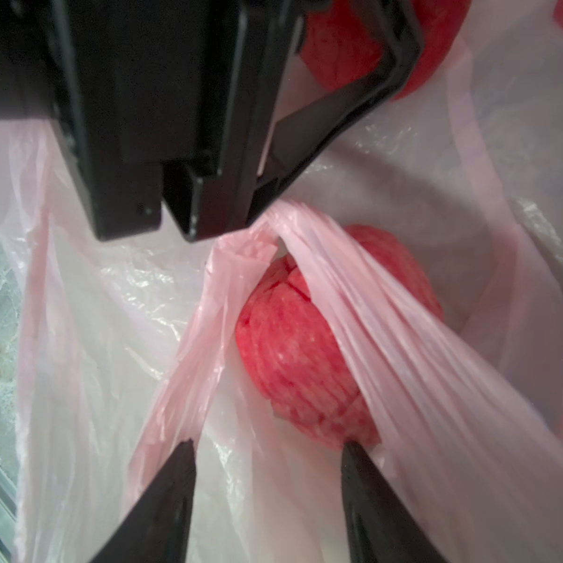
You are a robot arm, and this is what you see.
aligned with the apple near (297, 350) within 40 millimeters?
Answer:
yes
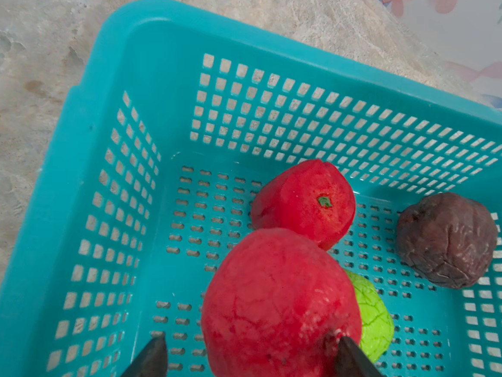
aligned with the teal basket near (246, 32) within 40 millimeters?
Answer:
no
